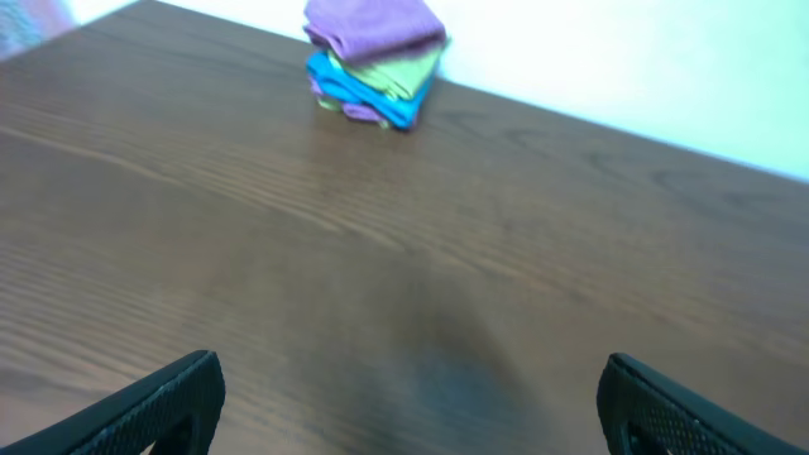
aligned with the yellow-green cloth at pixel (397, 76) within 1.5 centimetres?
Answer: no
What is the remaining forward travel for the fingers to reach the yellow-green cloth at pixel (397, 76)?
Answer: ~42.4 centimetres
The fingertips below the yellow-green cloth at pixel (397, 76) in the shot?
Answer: yes
